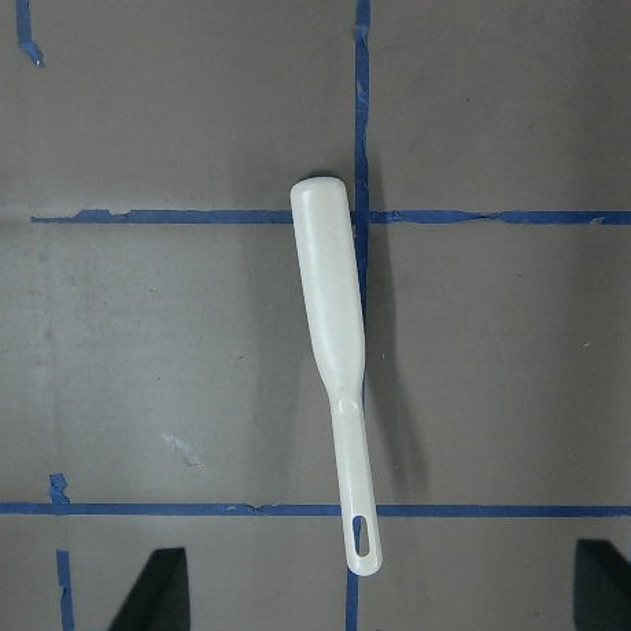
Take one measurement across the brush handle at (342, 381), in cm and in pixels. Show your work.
Actual span ≈ 28.2 cm
Endpoints: (316, 179), (367, 573)
Span in pixels = √((367 - 316)² + (573 - 179)²) = 397 px
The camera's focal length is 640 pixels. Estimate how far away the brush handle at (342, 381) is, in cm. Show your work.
Distance = focal length · actual span / span in pixels = 640 · 28.2 / 397 = 45.5 cm
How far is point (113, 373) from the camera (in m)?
0.51
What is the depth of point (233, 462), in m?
0.52
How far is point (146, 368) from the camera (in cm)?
50.4
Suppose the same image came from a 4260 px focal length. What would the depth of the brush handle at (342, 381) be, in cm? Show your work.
Distance = focal length · actual span / span in pixels = 4260 · 28.2 / 397 = 302.6 cm
